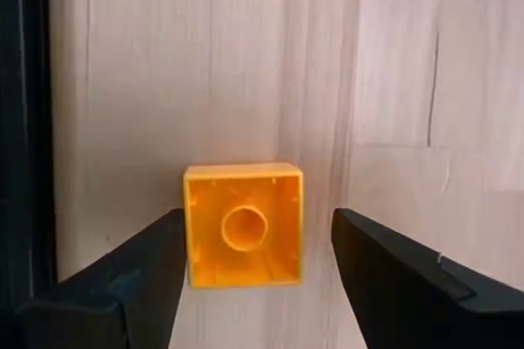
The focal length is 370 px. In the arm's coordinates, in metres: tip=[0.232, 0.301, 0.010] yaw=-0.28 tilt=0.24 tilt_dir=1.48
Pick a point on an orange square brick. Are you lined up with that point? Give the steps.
Orange square brick: at (246, 224)
Going straight down, the gripper lands at: (265, 227)
Offset right in the image ≈ -0.006 m
Offset up in the image ≈ 0.003 m
Image right, in the arm's axes = (cos(yaw), sin(yaw)) = (cos(-0.28), sin(-0.28)) = (0.961, -0.276)
Image up, in the arm's axes = (-sin(yaw), cos(yaw)) = (0.276, 0.961)
Move = offset right · image right + offset up · image up = -0.006 · (0.961, -0.276) + 0.003 · (0.276, 0.961) = (-0.005, 0.005) m
New position = tip + move = (0.232, 0.301) + (-0.005, 0.005) = (0.227, 0.306) m
Length of the move = √((-0.005)² + 0.005²) = 0.007 m
Lined up (within 0.02 m)? 0.007 < 0.02, so yes
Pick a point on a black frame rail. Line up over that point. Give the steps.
Black frame rail: at (3, 130)
Going straight down, the gripper lands at: (265, 227)
Offset right in the image ≈ -0.083 m
Offset up in the image ≈ 0.028 m
Image right, in the arm's axes = (cos(yaw), sin(yaw)) = (cos(-0.28), sin(-0.28)) = (0.961, -0.276)
Image up, in the arm's axes = (-sin(yaw), cos(yaw)) = (0.276, 0.961)
Move = offset right · image right + offset up · image up = -0.083 · (0.961, -0.276) + 0.028 · (0.276, 0.961) = (-0.072, 0.050) m
New position = tip + move = (0.232, 0.301) + (-0.072, 0.050) = (0.160, 0.351) m
Length of the move = √((-0.072)² + 0.050²) = 0.088 m
Lined up before moving (within 0.02 m)? 0.088 ≥ 0.02, so no
